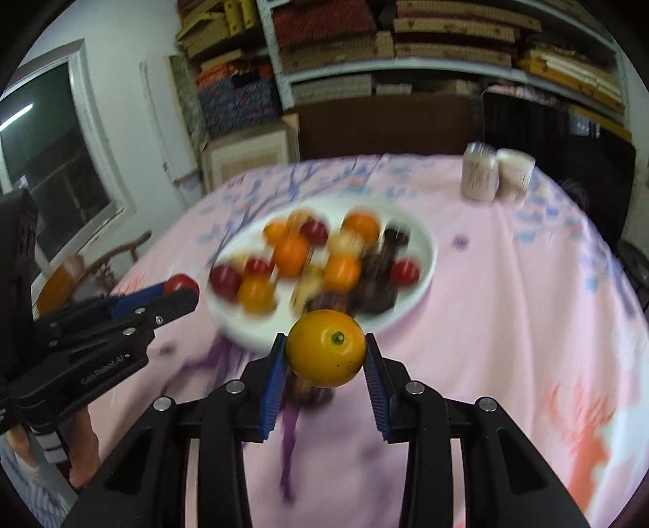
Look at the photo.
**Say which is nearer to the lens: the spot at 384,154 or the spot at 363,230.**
spot at 363,230

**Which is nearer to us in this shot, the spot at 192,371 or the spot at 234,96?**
spot at 192,371

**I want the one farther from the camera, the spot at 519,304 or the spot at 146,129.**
spot at 146,129

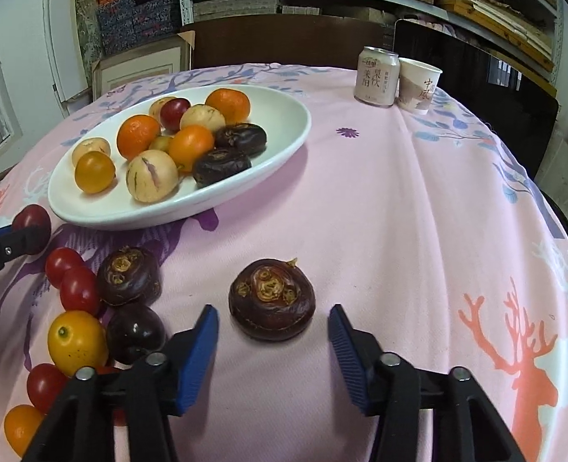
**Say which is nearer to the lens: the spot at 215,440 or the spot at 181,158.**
spot at 215,440

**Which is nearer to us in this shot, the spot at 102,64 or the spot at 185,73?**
spot at 185,73

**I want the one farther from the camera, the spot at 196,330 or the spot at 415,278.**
spot at 415,278

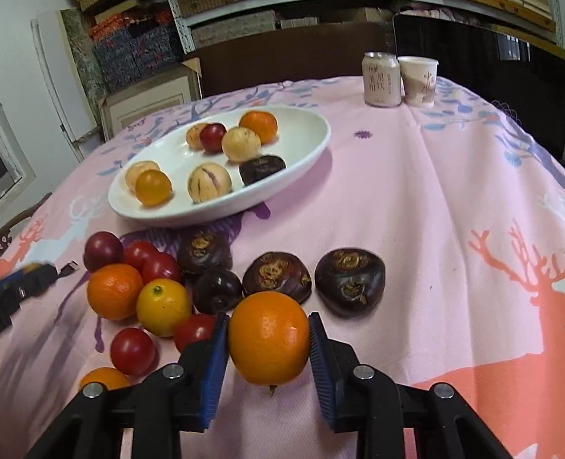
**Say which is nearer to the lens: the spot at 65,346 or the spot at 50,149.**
spot at 65,346

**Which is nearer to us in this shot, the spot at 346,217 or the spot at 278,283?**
spot at 278,283

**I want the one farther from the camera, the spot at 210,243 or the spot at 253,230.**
spot at 253,230

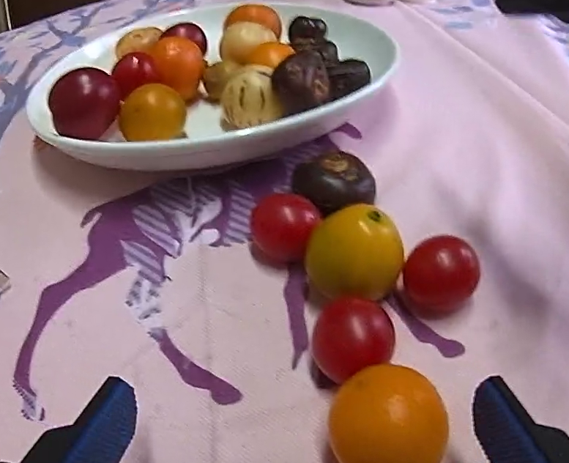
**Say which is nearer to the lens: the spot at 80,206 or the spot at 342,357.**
spot at 342,357

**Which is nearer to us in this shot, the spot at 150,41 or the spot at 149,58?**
spot at 149,58

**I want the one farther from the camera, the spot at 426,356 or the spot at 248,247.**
spot at 248,247

